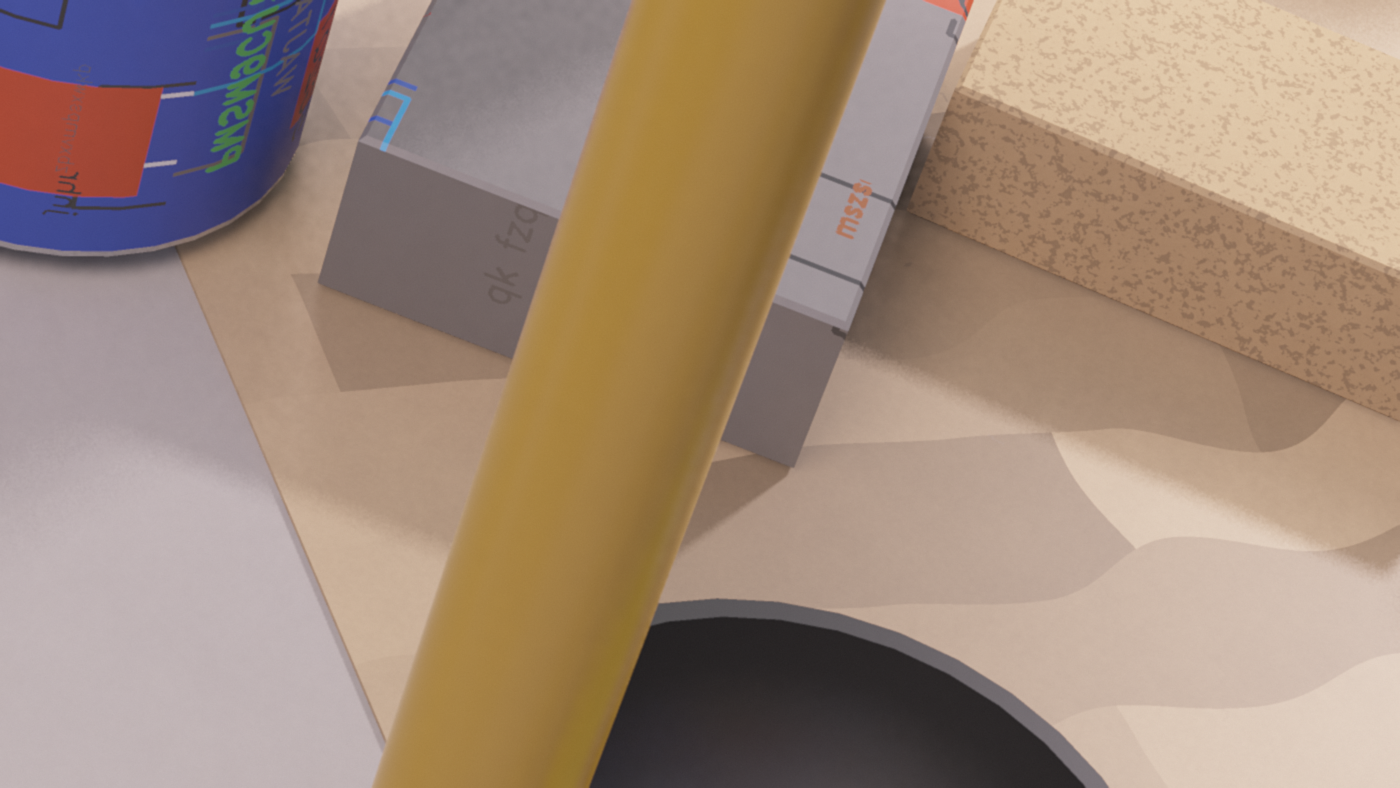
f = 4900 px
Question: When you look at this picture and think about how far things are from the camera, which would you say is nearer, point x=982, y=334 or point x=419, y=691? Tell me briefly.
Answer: Point x=419, y=691 is closer.

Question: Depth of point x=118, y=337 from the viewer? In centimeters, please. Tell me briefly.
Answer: It's roughly 66cm from the lens.

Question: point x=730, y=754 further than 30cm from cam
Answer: yes

